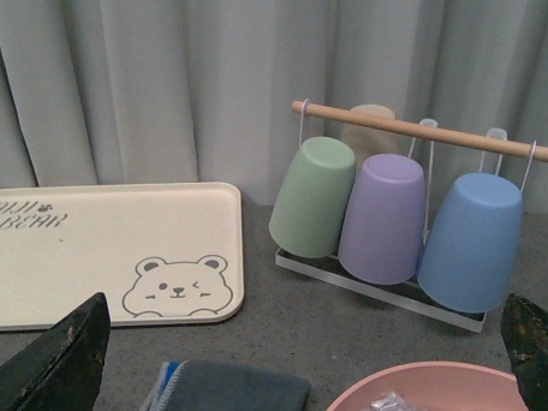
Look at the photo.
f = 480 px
Input: Is pixel (486,343) at less than 0.7 meters from the camera? Yes or no?
Output: yes
Input: Is pixel (323,392) at less than 0.6 meters from the camera? Yes or no?
Output: yes
Input: Is pixel (283,93) at less than 0.3 meters from the camera? Yes or no?
Output: no
Input: Is pixel (49,127) at less than 1 meter from the camera? Yes or no?
Output: yes
Input: Is pixel (334,6) at less than 0.3 meters from the camera? Yes or no?
Output: no
Input: Is pixel (15,365) at less than 0.15 meters from the camera? Yes or no?
Output: yes
Input: How far does the camera sit from pixel (546,100)? Tell me briefly.
Output: Maybe 0.628 meters.
